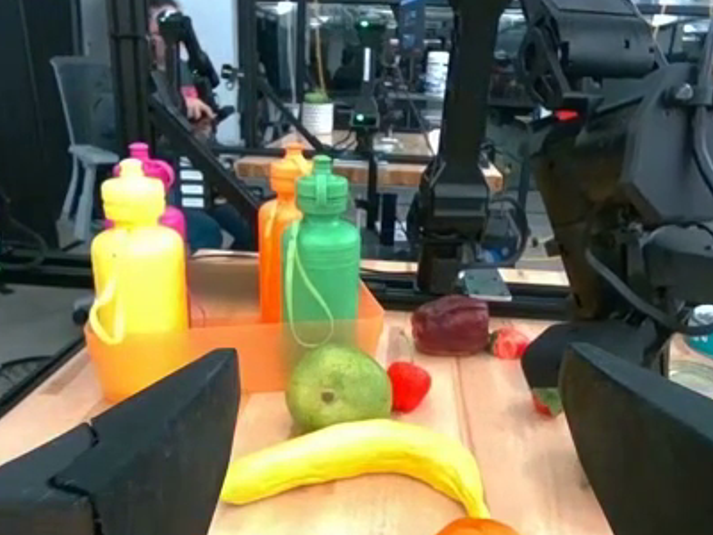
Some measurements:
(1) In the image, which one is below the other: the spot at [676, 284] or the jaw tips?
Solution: The jaw tips.
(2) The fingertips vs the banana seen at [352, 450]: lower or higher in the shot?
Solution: Higher.
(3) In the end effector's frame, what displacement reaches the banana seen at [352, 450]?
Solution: Left by 0.6 inches; down by 7.6 inches; forward by 9.2 inches.
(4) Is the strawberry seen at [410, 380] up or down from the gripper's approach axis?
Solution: Down.
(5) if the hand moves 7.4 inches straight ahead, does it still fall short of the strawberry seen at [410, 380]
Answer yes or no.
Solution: Yes.
